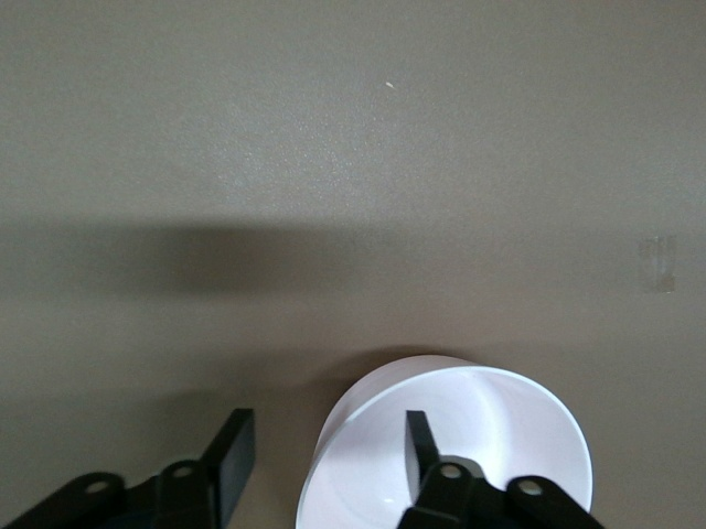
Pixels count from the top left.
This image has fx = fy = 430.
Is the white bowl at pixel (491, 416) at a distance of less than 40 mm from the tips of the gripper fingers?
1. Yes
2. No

2

